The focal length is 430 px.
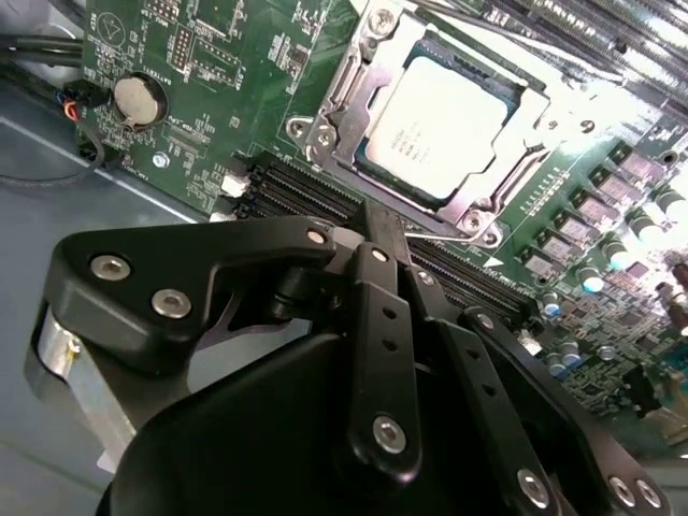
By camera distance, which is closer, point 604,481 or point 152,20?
point 604,481

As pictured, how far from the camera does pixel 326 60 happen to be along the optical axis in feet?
0.525

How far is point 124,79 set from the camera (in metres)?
0.175

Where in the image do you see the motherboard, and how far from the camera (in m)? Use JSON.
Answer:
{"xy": [194, 63], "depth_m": 0.172}

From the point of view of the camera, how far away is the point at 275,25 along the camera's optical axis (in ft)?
0.516

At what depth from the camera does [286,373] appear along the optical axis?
76mm

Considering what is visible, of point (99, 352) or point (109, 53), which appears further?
point (109, 53)

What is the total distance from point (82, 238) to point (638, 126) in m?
0.174

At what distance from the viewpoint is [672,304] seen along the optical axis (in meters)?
0.183

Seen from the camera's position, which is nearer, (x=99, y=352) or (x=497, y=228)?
(x=99, y=352)

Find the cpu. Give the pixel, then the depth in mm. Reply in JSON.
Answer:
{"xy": [449, 123], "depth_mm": 155}

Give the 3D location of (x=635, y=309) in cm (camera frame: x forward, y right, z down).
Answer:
(18.8, 13.1, 2.4)

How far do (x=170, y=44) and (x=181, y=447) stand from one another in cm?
16.5

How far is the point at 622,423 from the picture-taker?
214mm

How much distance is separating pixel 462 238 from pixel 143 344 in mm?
144

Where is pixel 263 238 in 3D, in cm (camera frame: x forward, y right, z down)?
(10.4, -1.9, -0.4)

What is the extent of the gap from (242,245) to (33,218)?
0.402 feet

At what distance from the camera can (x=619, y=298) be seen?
18.7 centimetres

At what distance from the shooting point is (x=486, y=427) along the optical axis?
0.245 feet
